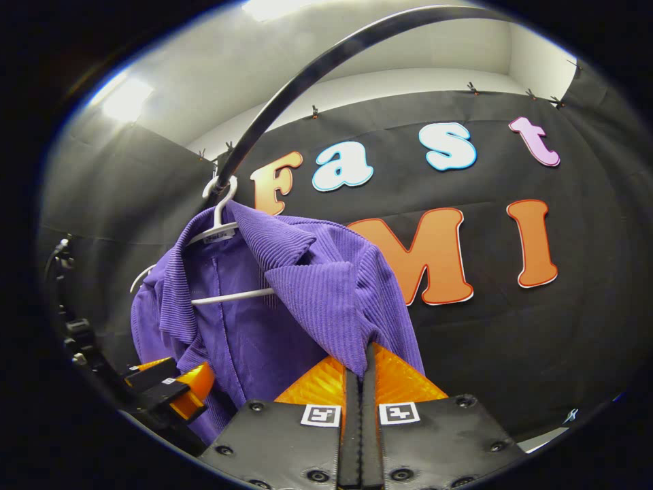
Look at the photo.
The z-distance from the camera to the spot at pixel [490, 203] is 20.8 in.
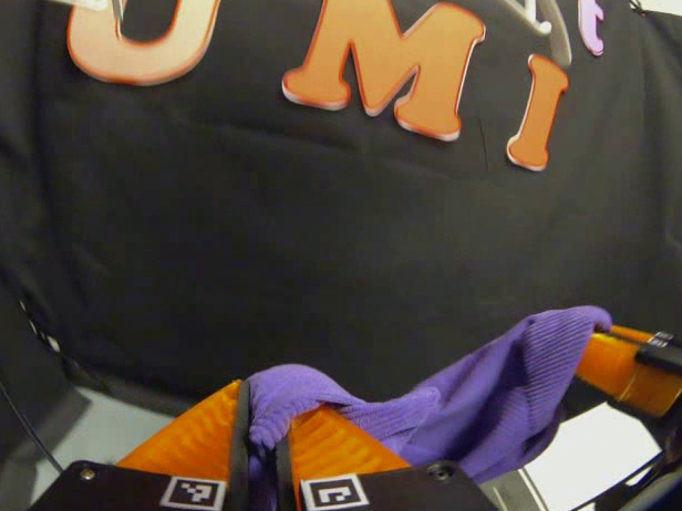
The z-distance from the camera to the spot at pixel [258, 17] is 15.3 in.
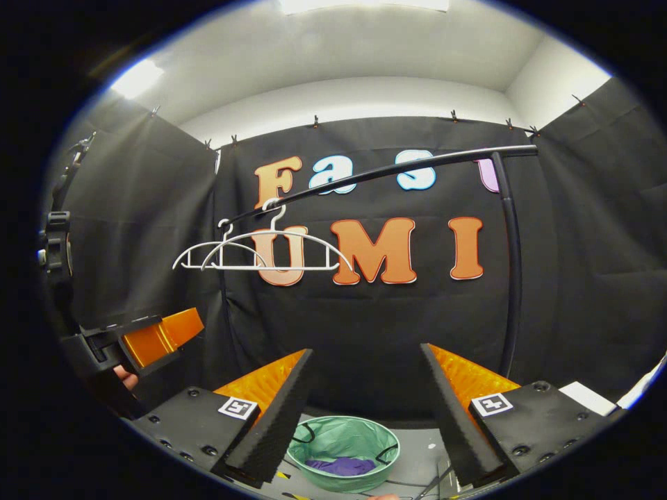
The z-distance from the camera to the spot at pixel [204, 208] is 45.6 in.
